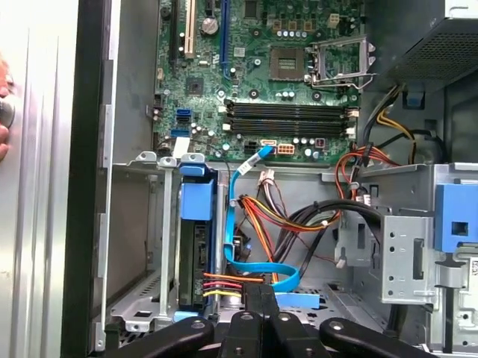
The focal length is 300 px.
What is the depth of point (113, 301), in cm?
24.1
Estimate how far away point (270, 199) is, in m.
0.336
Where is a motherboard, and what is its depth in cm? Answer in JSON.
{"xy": [256, 74], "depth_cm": 35.8}
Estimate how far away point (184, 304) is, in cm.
21.6
